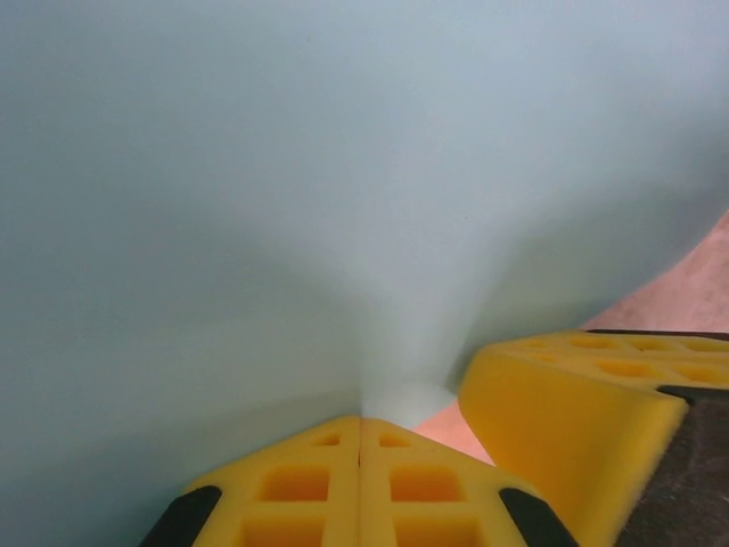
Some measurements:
Is the gap between the camera and the spot at pixel (x=496, y=390) smaller than 0.23 m? Write 1 for yes and 0 for no. Answer: 1
Is the gap between the camera and the spot at pixel (x=505, y=490) smaller than 0.03 m? Write 1 for yes and 0 for no. Answer: 0
Is the gap between the camera and the spot at pixel (x=548, y=312) smaller than 0.2 m? Write 1 for yes and 0 for no. Answer: 1
